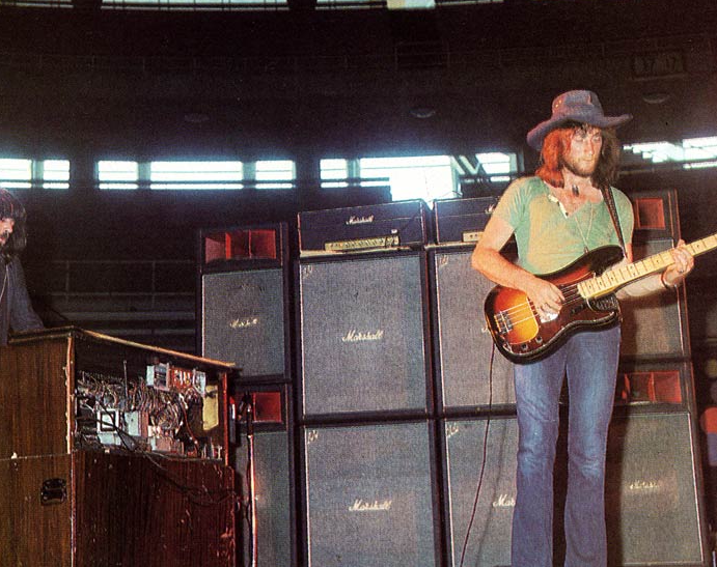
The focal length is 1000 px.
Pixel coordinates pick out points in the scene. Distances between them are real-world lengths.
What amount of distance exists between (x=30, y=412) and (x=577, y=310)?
1.55 meters

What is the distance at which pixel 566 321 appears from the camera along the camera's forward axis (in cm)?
280

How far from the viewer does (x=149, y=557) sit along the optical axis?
9.44 feet

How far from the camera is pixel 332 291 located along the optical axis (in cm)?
411

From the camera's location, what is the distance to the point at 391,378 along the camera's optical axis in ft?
13.1

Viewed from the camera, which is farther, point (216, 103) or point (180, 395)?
point (216, 103)

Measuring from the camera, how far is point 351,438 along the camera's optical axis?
398 centimetres

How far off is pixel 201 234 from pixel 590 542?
7.58 feet

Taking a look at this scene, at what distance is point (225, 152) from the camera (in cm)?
1373

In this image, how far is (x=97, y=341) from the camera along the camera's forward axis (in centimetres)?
282

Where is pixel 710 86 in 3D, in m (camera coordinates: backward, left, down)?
(-10.55, -3.68, -2.06)

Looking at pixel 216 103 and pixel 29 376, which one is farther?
pixel 216 103

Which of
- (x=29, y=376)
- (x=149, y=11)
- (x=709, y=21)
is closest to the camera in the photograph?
(x=29, y=376)

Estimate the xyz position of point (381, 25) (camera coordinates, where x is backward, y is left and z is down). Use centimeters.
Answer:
(-1248, -28, -322)

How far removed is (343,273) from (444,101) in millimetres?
8776

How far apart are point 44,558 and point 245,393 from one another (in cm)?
160

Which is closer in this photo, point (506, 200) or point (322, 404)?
point (506, 200)

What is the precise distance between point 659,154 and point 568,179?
9.67 m

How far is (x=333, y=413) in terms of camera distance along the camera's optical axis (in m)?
4.01

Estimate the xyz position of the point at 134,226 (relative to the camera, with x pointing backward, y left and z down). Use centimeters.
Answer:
(-1262, 284, -72)

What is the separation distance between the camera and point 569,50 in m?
11.7

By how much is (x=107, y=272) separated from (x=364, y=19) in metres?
4.46

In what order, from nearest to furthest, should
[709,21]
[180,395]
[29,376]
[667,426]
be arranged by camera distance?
[29,376]
[180,395]
[667,426]
[709,21]
